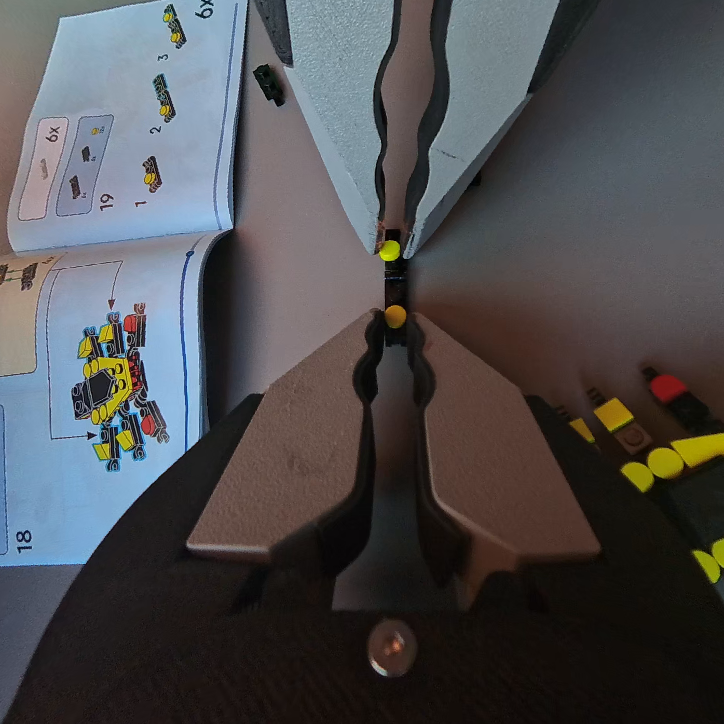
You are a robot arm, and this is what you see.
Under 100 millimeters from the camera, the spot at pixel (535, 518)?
yes
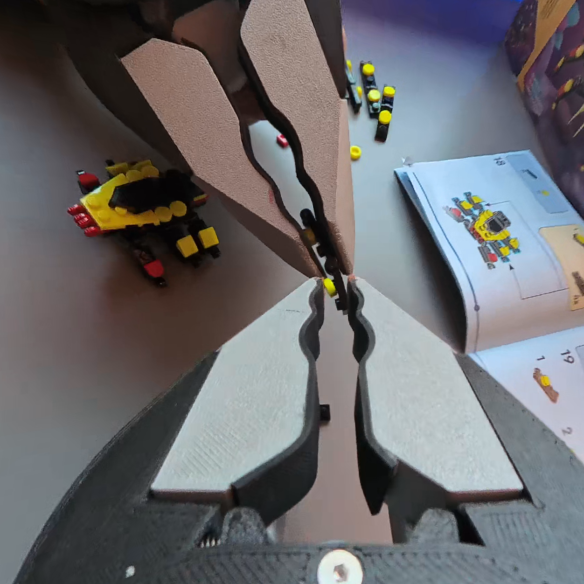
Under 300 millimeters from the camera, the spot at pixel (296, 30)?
yes
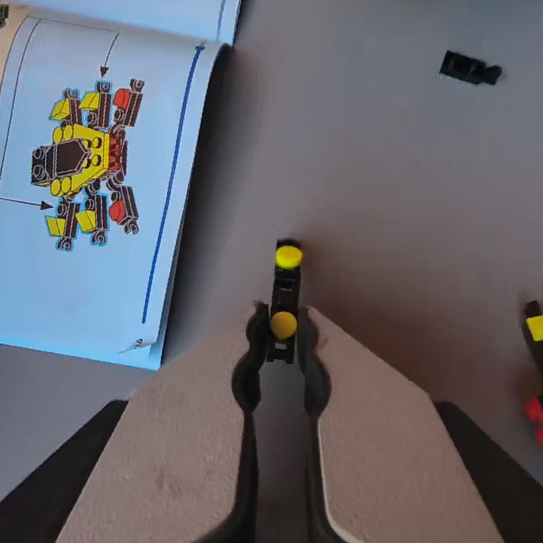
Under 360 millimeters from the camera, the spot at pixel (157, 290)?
yes
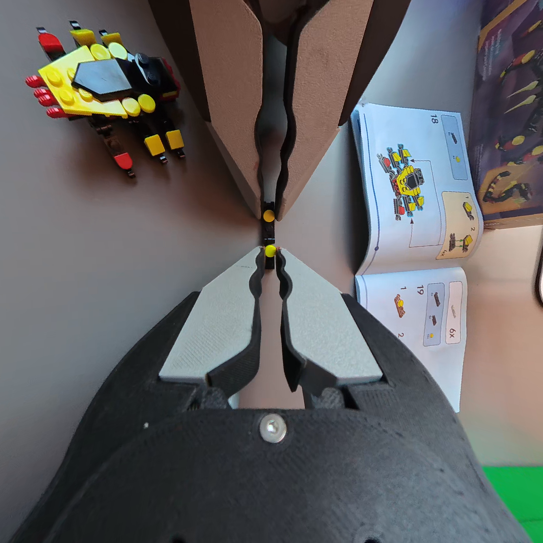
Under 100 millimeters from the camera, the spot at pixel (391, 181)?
no
